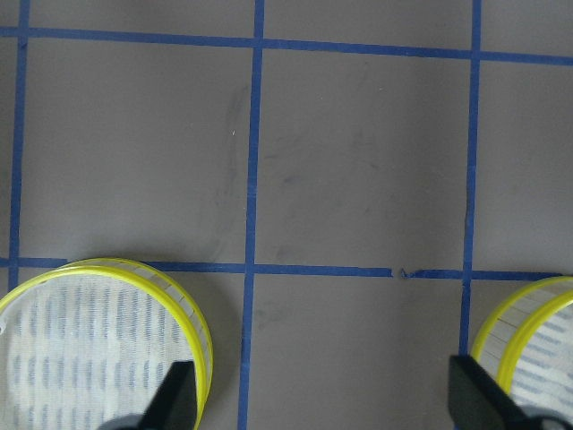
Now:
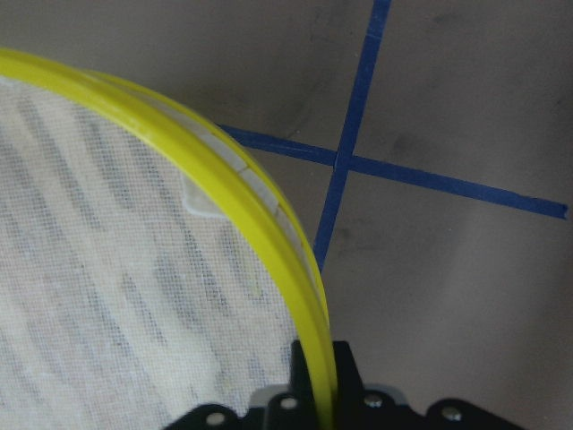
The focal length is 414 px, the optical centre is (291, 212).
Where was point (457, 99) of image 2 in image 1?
[307, 221]
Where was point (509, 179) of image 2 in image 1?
[351, 260]
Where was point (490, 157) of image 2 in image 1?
[336, 249]
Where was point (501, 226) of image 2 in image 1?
[355, 289]
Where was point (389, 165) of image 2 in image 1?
[277, 265]
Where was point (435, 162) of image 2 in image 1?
[304, 259]
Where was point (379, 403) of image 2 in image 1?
on the gripper
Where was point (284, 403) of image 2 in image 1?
on the gripper
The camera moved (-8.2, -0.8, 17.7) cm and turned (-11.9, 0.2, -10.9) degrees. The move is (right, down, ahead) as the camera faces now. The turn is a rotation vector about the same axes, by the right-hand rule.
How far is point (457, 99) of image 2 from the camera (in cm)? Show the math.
Same point in image 1: (307, 221)
Lens distortion: small
With the camera's turn undone = (307, 221) rotated by (11.9, -0.2, 10.9) degrees = (312, 137)
Parallax in x = 312 − 457 = -145 px
Pixels from centre = 312 − 291 = 21 px
Depth = (focal length × move right − pixels from centre × move ahead) ÷ parallax = (414 × (-8.2) − 21 × 17.7) ÷ (-145) = (-3394.8 − 371.7) ÷ (-145) = -3766.5 ÷ (-145) = 26.0 cm
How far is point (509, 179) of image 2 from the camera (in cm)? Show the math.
Same point in image 1: (351, 260)
Lens distortion: small
With the camera's turn undone = (351, 260) rotated by (11.9, -0.2, 10.9) degrees = (347, 185)
Parallax in x = 347 − 509 = -162 px
Pixels from centre = 347 − 291 = 56 px
Depth = (focal length × move right − pixels from centre × move ahead) ÷ parallax = (414 × (-8.2) − 56 × 17.7) ÷ (-162) = (-3394.8 − 991.2) ÷ (-162) = -4386 ÷ (-162) = 27.1 cm
